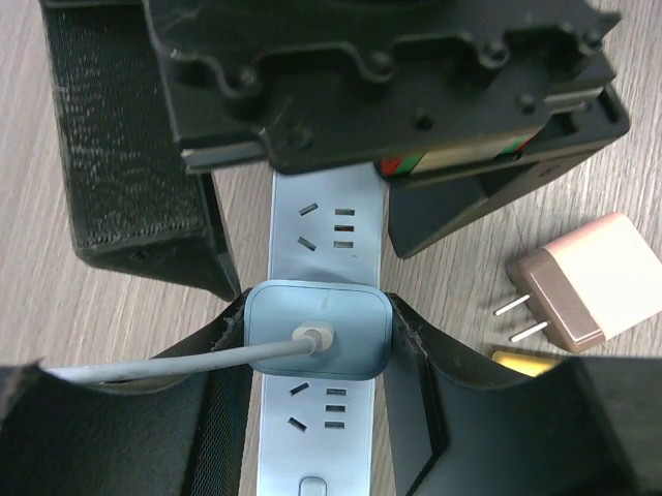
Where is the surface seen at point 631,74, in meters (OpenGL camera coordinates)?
(0.134, 0.079, -0.180)

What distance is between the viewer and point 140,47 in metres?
0.078

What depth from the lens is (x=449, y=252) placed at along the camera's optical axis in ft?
0.628

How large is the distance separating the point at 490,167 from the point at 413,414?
0.058 meters

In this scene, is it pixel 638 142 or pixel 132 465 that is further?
pixel 638 142

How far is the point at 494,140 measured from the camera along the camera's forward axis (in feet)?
0.229

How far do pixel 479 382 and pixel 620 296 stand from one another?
0.379 ft

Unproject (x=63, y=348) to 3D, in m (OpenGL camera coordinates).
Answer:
(-0.160, -0.059, -0.240)

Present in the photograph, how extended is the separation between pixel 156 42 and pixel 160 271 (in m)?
0.046

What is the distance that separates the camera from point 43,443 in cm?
3.8

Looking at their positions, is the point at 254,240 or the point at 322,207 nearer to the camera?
the point at 322,207

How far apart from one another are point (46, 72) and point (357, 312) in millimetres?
281

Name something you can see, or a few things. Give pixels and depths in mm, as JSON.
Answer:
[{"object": "light blue plug", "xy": [341, 341], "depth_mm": 115}, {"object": "light blue power strip", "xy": [328, 208], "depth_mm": 159}]

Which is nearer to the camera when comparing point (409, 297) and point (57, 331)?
point (409, 297)

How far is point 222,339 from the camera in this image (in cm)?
9.8

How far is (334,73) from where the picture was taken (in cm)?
6.4

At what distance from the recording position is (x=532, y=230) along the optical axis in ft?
0.603

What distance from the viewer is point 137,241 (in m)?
0.070
